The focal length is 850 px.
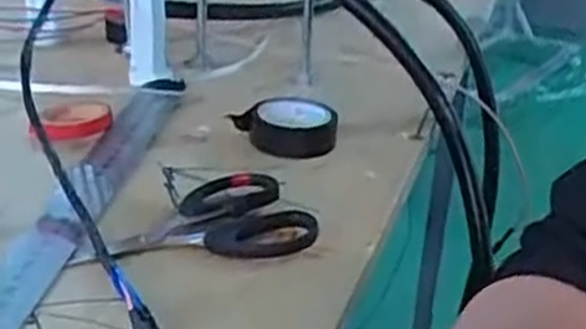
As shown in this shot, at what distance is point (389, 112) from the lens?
576 mm

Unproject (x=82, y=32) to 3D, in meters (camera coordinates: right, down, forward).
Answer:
(-0.163, -0.102, 0.671)

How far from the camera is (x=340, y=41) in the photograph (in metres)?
0.664

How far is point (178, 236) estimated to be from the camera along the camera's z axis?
15.66 inches

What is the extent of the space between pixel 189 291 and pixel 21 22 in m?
0.353

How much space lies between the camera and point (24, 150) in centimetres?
47.2

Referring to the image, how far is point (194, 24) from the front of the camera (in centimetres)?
67.7

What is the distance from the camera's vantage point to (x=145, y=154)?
0.482 meters

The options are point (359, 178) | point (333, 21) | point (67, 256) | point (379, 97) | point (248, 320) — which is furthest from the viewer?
point (333, 21)

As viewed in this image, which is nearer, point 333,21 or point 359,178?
point 359,178

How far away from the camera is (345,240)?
41.1 centimetres

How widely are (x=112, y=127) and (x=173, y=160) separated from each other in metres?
0.043

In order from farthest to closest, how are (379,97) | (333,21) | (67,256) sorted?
(333,21) > (379,97) > (67,256)

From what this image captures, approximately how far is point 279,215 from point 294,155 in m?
0.084

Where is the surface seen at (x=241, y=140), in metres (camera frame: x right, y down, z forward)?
(-0.031, -0.014, 0.514)

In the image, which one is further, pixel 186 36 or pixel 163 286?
pixel 186 36

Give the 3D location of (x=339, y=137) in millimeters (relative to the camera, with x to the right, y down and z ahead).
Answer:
(28, -17, 512)

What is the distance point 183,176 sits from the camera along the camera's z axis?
0.464m

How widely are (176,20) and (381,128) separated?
0.725ft

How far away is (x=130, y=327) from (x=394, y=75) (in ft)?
1.164

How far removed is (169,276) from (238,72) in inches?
11.14

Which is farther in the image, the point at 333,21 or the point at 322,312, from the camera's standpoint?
the point at 333,21

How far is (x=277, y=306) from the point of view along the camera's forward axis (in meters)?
0.355
